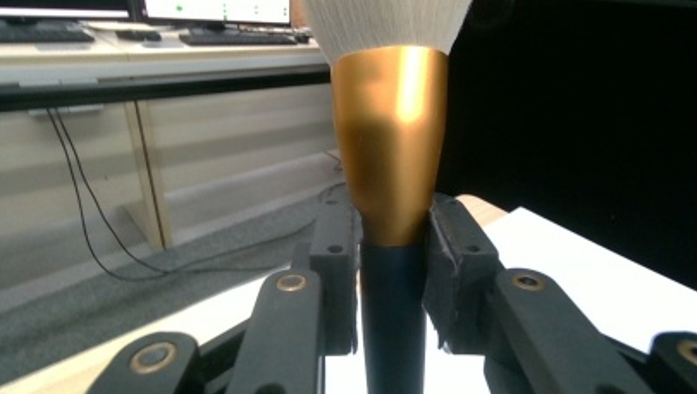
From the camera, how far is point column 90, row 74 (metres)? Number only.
1.02
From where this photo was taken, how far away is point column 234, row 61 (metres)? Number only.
1.29
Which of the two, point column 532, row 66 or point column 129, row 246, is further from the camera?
point column 129, row 246
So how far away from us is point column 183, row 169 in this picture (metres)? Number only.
1.39
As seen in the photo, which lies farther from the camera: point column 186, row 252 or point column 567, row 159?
point column 186, row 252
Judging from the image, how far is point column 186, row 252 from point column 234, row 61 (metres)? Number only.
0.74
